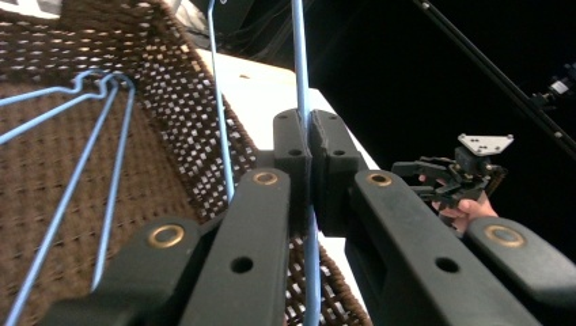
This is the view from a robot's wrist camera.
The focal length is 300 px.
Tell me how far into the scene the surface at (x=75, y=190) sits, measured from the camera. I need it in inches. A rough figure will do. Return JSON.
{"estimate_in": 10}
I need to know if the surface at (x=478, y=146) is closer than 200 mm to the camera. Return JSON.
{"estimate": false}
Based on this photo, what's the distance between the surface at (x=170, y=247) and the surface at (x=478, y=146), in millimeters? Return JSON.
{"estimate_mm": 487}
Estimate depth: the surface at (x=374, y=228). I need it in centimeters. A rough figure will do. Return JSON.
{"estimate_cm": 7}
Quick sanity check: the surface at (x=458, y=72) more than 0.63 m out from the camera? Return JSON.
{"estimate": true}
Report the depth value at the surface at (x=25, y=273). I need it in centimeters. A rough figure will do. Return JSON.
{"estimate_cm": 20}
